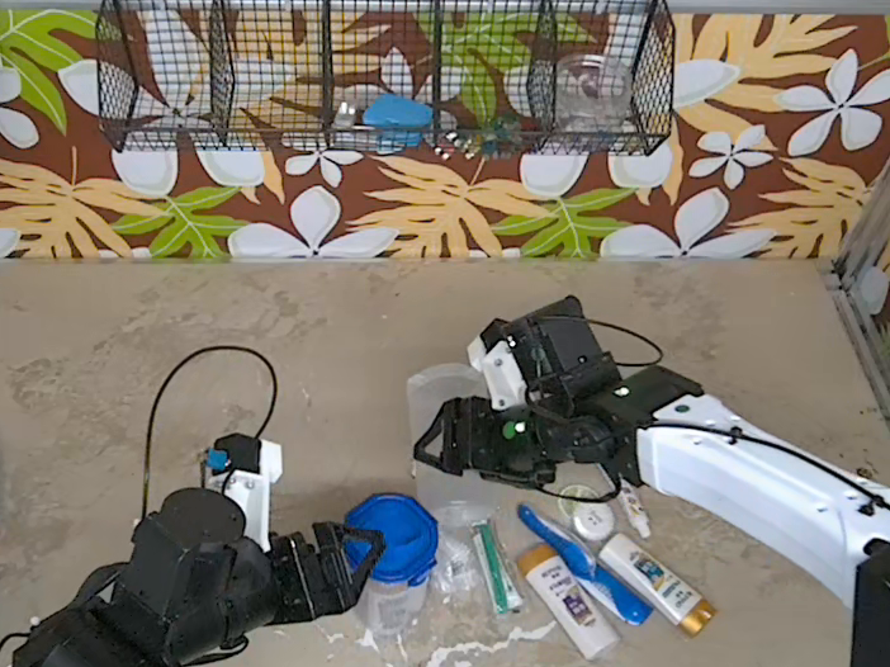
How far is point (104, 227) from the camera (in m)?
1.237
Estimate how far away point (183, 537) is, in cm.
58.2
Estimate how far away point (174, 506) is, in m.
0.605
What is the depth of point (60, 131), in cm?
110.9
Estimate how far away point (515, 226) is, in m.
1.237
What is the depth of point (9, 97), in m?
1.077
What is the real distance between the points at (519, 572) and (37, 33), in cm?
77.1
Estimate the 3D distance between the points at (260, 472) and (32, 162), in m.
0.627
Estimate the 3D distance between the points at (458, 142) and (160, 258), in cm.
49.3
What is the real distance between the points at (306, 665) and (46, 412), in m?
0.435
